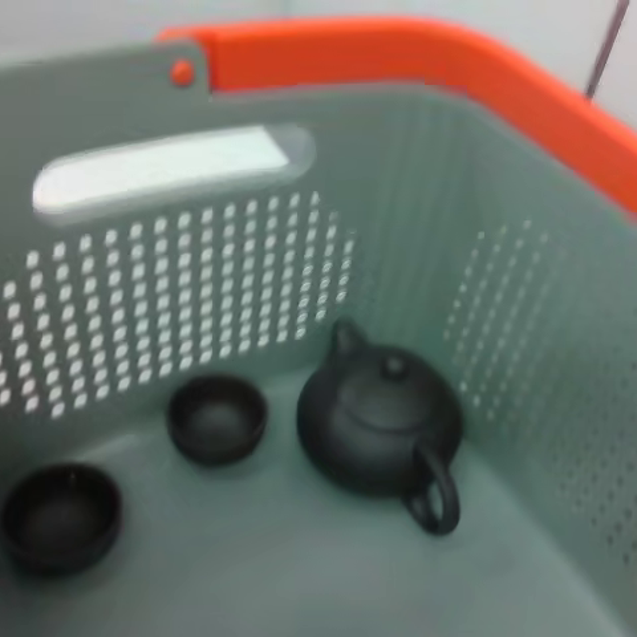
The photo places the dark teapot at a depth of 37.0cm.
Measured from the camera, the black cup handle is 38.1cm away.
The width across the dark teapot works out to 8.0cm.
